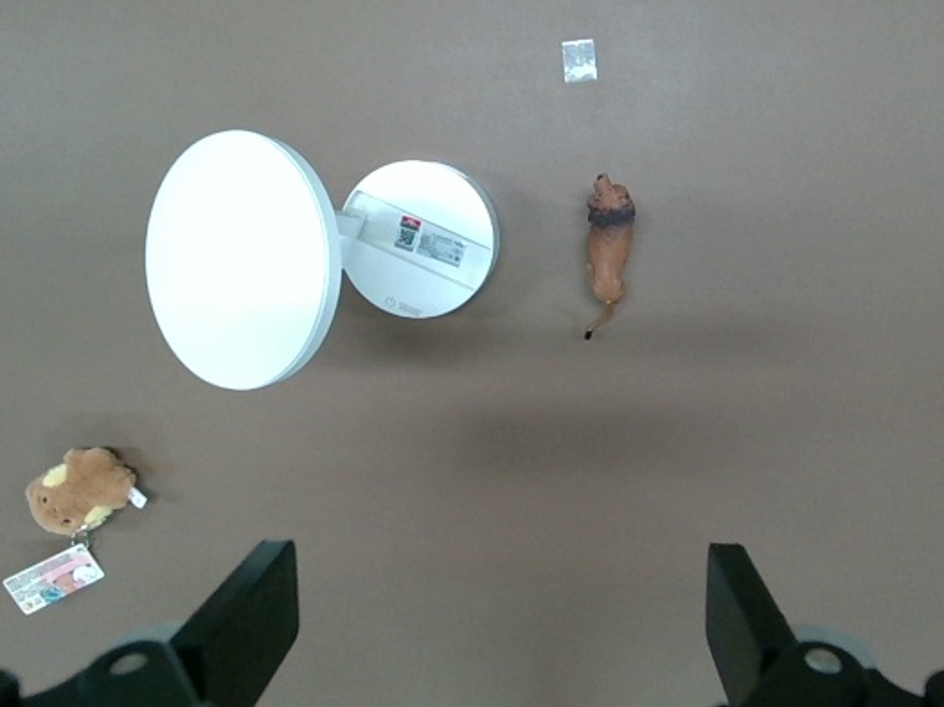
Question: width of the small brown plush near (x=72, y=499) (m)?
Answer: about 0.081 m

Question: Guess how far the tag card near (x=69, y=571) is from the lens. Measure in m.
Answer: about 0.611 m

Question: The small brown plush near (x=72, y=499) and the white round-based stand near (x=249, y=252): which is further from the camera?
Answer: the small brown plush

